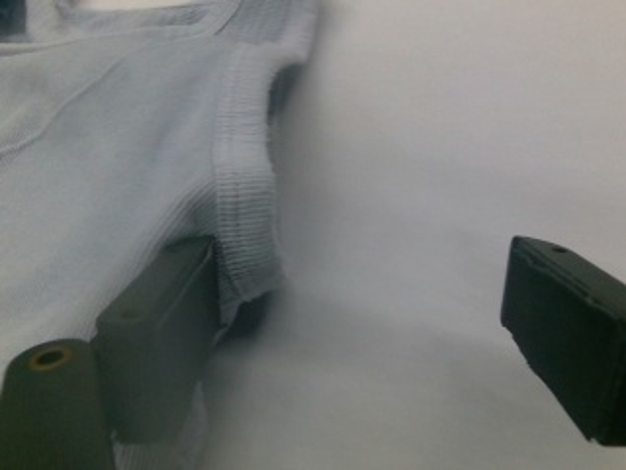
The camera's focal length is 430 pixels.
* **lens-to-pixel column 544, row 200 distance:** 0.152 metres
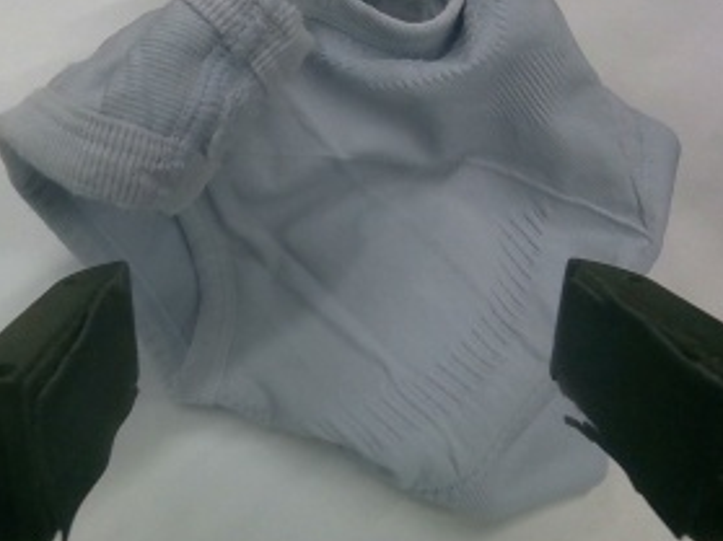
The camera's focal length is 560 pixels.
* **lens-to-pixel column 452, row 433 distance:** 0.197 metres
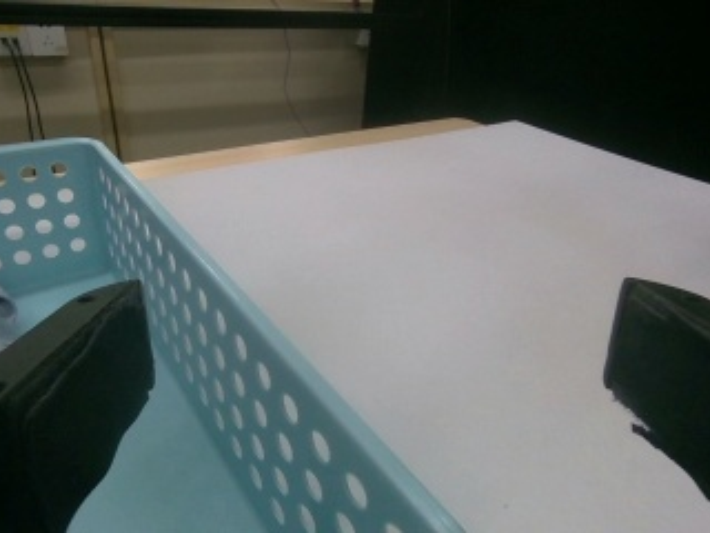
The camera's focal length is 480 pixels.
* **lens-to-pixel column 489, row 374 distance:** 0.262 metres
